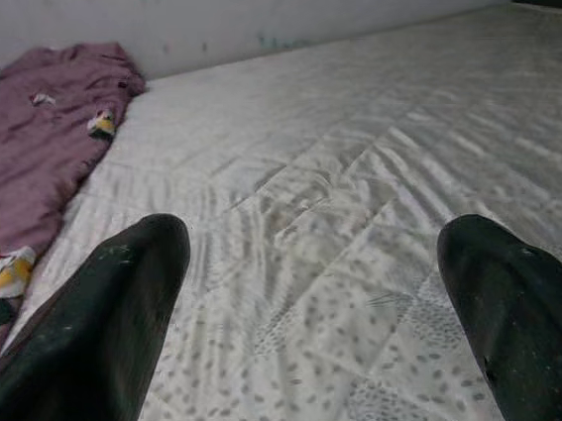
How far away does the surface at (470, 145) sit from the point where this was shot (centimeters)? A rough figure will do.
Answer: 60 cm, roughly.
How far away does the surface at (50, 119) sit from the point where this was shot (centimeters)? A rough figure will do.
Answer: 97 cm, roughly.
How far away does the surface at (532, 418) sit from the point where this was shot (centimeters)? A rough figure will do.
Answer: 7 cm, roughly.
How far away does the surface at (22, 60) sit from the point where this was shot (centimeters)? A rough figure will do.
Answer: 118 cm, roughly.
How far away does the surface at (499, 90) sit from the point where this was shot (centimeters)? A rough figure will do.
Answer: 75 cm, roughly.
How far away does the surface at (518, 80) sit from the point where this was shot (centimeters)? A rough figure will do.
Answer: 78 cm, roughly.
